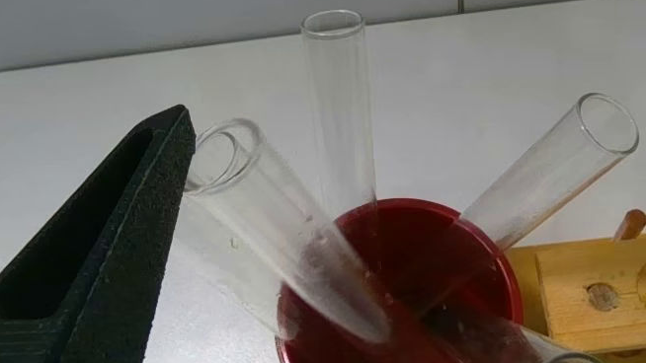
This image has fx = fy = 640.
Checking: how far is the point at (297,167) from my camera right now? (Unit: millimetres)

Approx. 350 mm

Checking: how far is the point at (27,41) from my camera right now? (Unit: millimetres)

Approx. 403 mm

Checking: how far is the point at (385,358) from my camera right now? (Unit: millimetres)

Approx. 231 mm

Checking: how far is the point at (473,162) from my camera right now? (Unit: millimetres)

Approx. 328 mm

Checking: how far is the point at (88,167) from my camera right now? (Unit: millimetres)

Approx. 379 mm

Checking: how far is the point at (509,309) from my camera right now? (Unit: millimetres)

Approx. 205 mm

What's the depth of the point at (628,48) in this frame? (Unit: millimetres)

Approx. 338 mm

